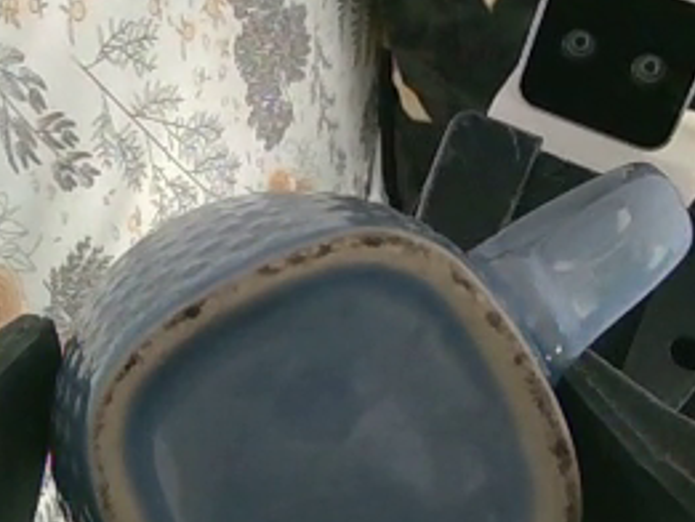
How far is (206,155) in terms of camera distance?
20.89 inches

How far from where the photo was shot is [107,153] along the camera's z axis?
17.67 inches

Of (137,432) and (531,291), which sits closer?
(137,432)

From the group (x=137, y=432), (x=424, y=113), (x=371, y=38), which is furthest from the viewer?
(x=371, y=38)

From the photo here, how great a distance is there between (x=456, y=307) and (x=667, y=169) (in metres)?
0.179

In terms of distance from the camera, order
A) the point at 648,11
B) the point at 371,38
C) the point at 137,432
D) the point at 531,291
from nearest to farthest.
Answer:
the point at 137,432, the point at 531,291, the point at 648,11, the point at 371,38

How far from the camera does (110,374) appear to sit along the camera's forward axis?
0.325 feet

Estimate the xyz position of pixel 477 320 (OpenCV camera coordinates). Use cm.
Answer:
(1.3, 0.6, 10.4)

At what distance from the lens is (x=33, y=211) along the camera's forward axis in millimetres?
408

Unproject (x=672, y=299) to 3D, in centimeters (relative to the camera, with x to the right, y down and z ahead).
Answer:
(6.9, 0.8, 22.3)

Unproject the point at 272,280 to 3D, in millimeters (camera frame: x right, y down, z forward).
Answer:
(-7, 2, 100)

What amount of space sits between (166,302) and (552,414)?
40mm

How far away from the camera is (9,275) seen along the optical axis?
40.3 centimetres

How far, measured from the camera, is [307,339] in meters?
0.101

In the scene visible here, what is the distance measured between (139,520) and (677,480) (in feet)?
0.159

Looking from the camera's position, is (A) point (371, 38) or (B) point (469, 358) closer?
(B) point (469, 358)

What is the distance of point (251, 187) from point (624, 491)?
0.498 m

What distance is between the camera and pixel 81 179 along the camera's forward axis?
435 millimetres

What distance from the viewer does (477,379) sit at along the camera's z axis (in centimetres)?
10.4

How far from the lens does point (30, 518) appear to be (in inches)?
5.11

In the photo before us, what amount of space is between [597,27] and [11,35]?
8.78 inches

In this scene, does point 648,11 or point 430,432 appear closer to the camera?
point 430,432

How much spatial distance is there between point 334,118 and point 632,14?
0.430 metres
